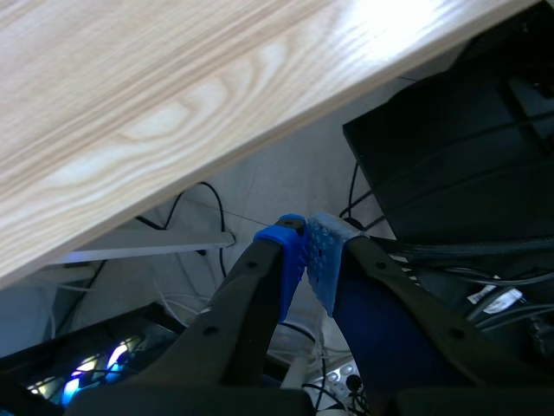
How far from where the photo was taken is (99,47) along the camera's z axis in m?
0.169

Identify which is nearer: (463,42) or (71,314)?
(463,42)

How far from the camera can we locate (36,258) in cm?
17.1

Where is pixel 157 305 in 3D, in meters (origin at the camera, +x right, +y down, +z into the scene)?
(-0.337, 0.250, 0.939)

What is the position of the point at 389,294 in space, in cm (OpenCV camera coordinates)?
(2.5, 1.8, 7.8)

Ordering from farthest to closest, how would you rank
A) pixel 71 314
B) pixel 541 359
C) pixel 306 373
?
1. pixel 71 314
2. pixel 306 373
3. pixel 541 359

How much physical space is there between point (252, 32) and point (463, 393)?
0.155 meters

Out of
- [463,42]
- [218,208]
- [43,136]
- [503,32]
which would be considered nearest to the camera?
[463,42]

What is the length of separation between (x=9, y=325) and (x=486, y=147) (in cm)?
107.2

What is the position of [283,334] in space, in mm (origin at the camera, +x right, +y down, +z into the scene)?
(10, 310, 887)

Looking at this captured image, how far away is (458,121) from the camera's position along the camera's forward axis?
13.53 inches

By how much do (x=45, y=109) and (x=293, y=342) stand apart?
32.15 inches

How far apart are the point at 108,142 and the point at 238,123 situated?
0.219 ft

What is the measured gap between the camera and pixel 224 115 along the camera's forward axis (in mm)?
153

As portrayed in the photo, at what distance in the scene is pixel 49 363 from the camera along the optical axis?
61.2 cm

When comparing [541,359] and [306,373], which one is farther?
[306,373]

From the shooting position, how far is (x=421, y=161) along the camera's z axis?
350 millimetres

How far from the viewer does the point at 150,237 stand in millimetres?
528

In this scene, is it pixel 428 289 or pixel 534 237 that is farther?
pixel 428 289

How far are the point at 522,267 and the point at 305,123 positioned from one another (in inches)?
11.24

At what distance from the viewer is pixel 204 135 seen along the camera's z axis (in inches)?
6.07

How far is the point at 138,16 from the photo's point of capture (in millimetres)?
165

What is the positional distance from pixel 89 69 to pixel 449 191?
0.322 meters
